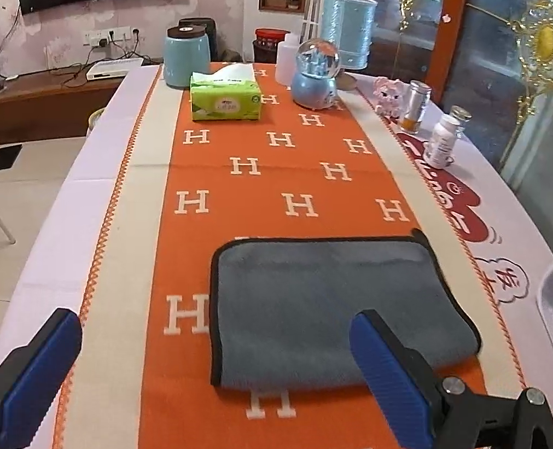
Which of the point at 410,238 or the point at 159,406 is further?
the point at 410,238

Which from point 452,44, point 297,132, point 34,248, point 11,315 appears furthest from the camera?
point 452,44

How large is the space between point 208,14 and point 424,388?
2231 millimetres

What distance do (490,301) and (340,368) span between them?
0.883 feet

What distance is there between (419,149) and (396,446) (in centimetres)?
57.4

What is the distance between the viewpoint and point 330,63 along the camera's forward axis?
662 millimetres

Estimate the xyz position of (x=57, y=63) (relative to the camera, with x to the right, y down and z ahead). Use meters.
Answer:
(-1.455, -1.130, 1.762)

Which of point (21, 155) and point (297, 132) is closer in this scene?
point (297, 132)

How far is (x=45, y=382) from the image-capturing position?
71mm

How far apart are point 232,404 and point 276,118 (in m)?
0.539

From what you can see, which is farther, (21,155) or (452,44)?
(21,155)

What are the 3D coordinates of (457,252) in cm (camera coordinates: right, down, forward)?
(27.6, 4.3, 45.6)

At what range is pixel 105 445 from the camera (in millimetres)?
220

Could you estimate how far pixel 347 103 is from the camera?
0.765 meters

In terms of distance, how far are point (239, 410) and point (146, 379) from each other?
92 millimetres

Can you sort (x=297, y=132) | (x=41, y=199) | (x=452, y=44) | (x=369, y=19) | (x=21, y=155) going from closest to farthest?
1. (x=297, y=132)
2. (x=369, y=19)
3. (x=452, y=44)
4. (x=41, y=199)
5. (x=21, y=155)

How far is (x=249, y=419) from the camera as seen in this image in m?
0.267

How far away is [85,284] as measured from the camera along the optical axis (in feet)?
1.095

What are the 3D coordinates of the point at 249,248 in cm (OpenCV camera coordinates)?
(-3.1, 2.8, 39.8)

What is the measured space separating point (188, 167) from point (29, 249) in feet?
3.951

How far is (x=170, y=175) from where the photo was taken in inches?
19.22

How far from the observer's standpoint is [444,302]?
0.368m

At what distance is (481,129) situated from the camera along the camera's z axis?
29.41 inches
